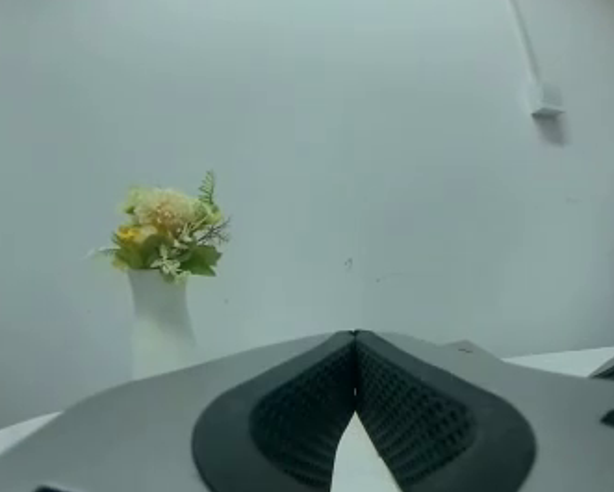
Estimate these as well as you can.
Guess how far the spot at pixel column 156, row 366 is from the lens. No need to be exact. Write numbers in words. thirty-two centimetres
Quick check: how far is the spot at pixel column 156, row 366 from the spot at pixel column 175, row 166? No need to be exact. Write numbers in words. thirty-nine centimetres
Give an estimate of the distance between the spot at pixel column 290, row 86 and the spot at pixel column 601, row 320. No need to be exact. Write numbers in words. one hundred centimetres
the depth at the spot at pixel column 366, row 286? No need to be exact. Write numbers in words. fifty-four centimetres
